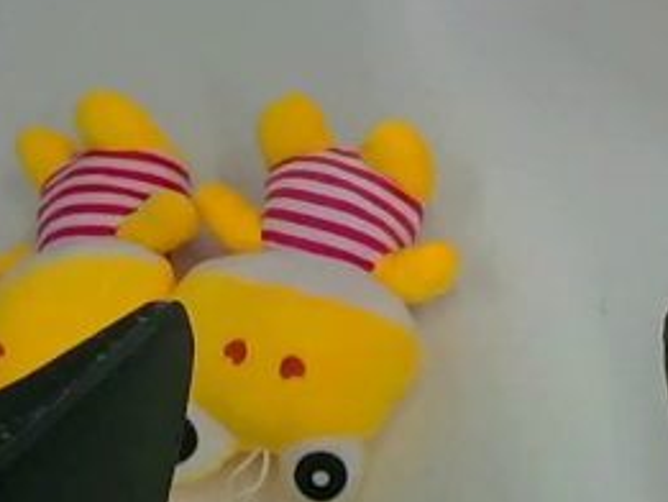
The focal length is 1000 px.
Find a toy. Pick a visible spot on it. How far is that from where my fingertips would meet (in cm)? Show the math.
Where the fingertips would meet: at (423, 324), depth ≈ 14.9 cm
Toy: at (305, 329), depth ≈ 44.3 cm
Ahead = object depth - fingertip depth = 44.3 - 14.9 = 29.4 cm
Right of the fingertips ≈ -5.0 cm
Down from the fingertips ≈ 4.0 cm
Total distance = √(ahead² + right² + down²) = √(29.4² + (-5.0)² + 4.0²) = 30.1 cm
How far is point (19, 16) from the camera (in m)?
0.695
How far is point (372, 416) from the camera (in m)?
0.458
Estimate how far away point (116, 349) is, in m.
0.118
